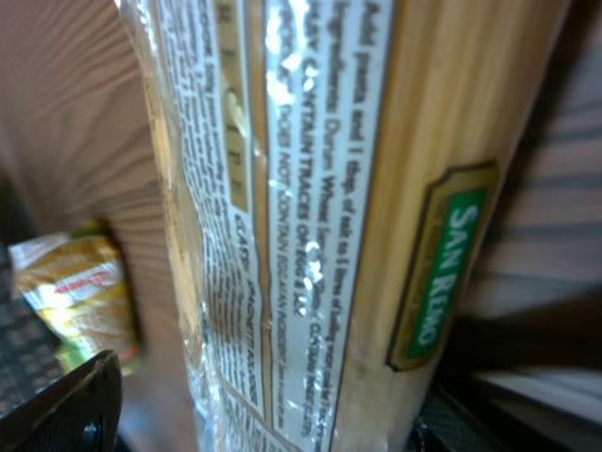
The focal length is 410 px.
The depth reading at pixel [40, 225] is 0.39 metres.
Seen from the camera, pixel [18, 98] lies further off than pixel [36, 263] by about 0.04 metres.
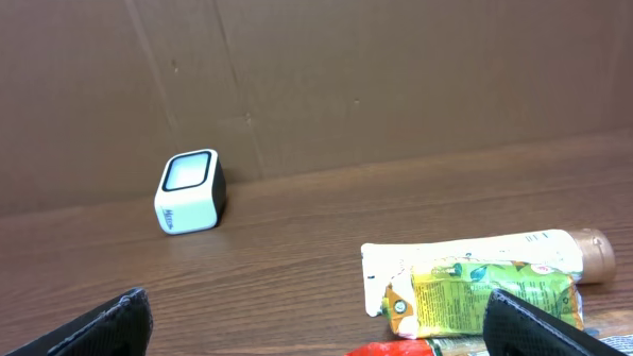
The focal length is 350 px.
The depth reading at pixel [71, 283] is 0.46 metres.
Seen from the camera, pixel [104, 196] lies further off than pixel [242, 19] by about 0.16 metres.
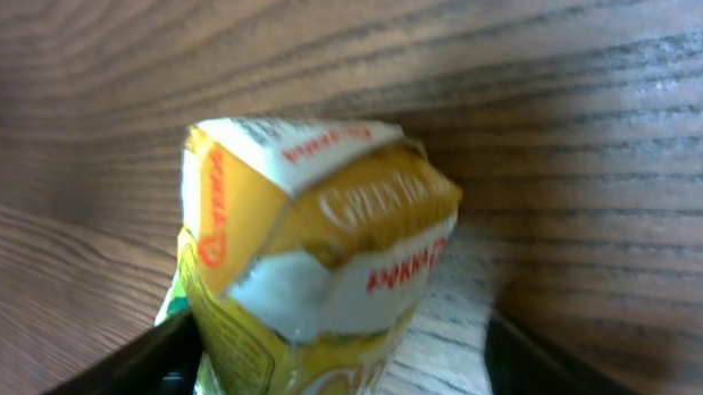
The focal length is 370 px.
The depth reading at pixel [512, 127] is 0.09 metres.
